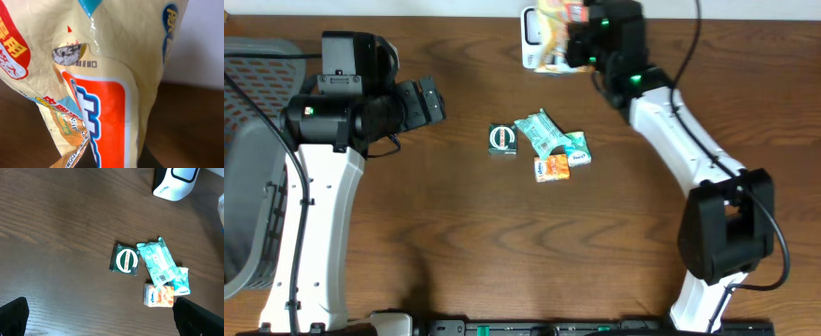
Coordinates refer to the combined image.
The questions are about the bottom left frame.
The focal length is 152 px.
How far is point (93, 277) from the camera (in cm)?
35.9
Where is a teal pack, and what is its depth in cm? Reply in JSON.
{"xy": [157, 261], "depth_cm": 37.4}
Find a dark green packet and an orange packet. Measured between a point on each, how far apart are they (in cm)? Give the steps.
Dark green packet: pixel (125, 259), depth ≈ 35.8 cm
Orange packet: pixel (159, 295), depth ≈ 37.7 cm
Difference across the image ≈ 12.6 cm
Depth difference = 37.7 − 35.8 = 1.9 cm
Straight-line distance = √(difference across the image² + depth difference²) = √(12.6² + 1.9²) = 12.7 cm
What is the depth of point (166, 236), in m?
0.426
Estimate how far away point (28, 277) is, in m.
0.317
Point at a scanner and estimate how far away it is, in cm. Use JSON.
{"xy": [175, 185], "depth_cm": 36.2}
